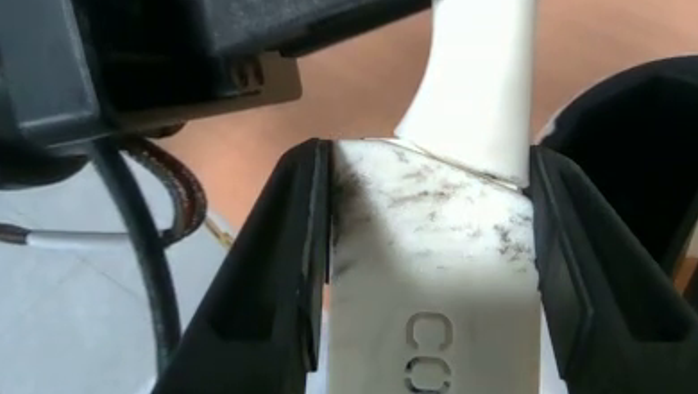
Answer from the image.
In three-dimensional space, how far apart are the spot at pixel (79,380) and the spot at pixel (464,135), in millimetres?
About 1303 millimetres.
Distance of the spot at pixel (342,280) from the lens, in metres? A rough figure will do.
0.12 metres.
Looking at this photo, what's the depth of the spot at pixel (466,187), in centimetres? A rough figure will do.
It's 12 centimetres away.
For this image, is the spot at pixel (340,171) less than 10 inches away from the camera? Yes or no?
yes
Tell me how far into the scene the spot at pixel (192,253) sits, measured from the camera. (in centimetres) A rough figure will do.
Its depth is about 131 centimetres.
